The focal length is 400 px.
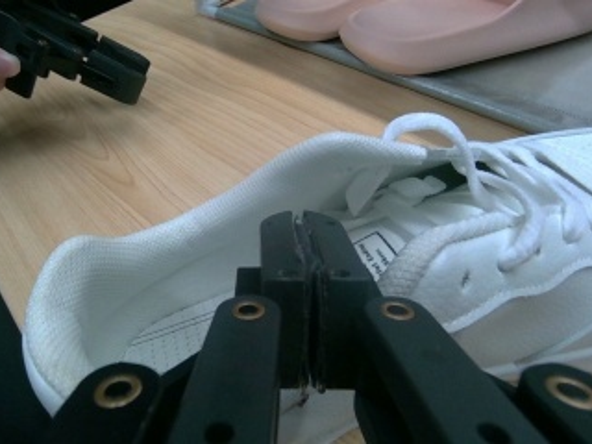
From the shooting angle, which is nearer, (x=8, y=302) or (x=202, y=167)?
(x=8, y=302)

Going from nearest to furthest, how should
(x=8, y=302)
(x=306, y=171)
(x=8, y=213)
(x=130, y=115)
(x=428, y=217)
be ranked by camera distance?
1. (x=306, y=171)
2. (x=428, y=217)
3. (x=8, y=302)
4. (x=8, y=213)
5. (x=130, y=115)

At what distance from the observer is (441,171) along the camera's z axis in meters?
0.145

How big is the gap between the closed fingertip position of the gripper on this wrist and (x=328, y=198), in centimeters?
3.0

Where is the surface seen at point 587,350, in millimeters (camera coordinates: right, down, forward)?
(101, 45, 148)

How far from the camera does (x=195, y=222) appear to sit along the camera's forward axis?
13.5cm

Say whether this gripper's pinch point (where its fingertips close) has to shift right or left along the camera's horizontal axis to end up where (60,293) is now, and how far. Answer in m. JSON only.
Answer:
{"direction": "left", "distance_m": 0.065}

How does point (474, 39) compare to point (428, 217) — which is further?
point (474, 39)

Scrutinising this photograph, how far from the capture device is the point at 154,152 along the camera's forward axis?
0.928ft

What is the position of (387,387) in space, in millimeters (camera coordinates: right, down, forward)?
(14, 25, 63)

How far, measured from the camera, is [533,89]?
11.71 inches

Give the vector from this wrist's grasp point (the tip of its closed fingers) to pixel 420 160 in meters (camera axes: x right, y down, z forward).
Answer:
(0.036, -0.024, 0.006)

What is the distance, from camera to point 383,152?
0.347ft

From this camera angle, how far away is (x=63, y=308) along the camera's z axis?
105 millimetres

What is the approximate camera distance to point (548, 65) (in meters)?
0.315

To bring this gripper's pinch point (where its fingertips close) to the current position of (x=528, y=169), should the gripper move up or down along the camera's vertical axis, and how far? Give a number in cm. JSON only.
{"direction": "up", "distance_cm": 2.4}

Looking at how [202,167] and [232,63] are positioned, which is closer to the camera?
[202,167]

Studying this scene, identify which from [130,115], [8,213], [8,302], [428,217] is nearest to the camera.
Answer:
[428,217]

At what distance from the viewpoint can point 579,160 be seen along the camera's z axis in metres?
0.156

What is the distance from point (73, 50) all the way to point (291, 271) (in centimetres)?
24.9

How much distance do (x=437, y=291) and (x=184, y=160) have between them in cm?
21.6

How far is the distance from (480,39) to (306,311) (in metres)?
0.290

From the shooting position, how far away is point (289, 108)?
307mm

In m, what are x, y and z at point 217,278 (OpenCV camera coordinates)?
(-0.032, 0.023, 0.161)

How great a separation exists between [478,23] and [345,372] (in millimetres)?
301

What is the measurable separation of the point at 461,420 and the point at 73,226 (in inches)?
9.80

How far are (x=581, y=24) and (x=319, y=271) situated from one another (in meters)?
0.352
